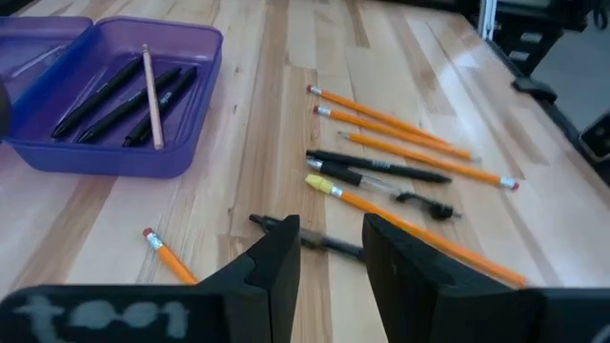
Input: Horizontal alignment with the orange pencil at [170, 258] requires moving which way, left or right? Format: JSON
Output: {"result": "left"}
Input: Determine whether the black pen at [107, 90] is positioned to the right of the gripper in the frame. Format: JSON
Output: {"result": false}
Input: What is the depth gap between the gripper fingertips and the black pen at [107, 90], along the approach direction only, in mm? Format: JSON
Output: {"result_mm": 221}
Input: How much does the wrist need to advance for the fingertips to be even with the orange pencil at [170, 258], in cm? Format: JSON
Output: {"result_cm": 7.9}
